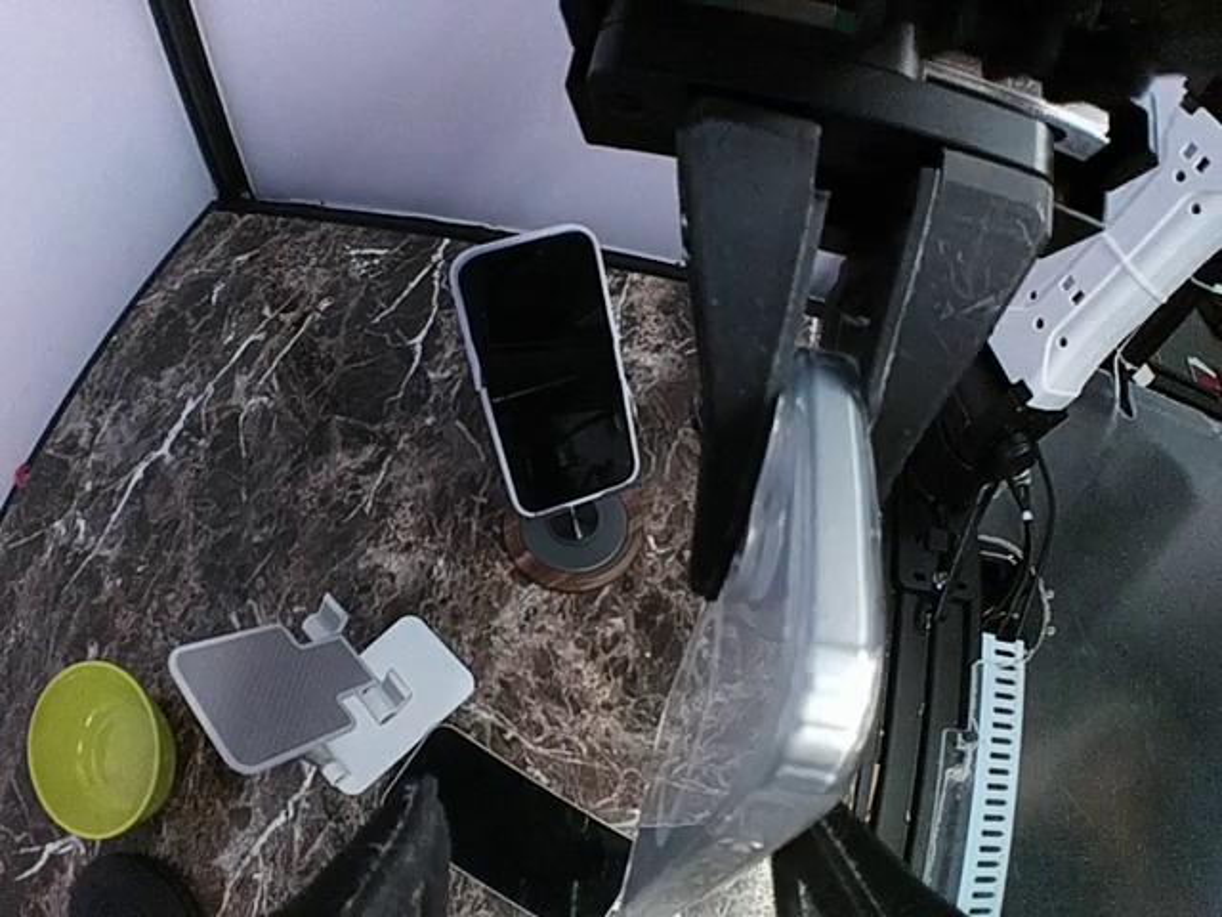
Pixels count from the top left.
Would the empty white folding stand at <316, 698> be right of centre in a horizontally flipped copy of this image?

Yes

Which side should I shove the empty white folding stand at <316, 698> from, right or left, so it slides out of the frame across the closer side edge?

Right

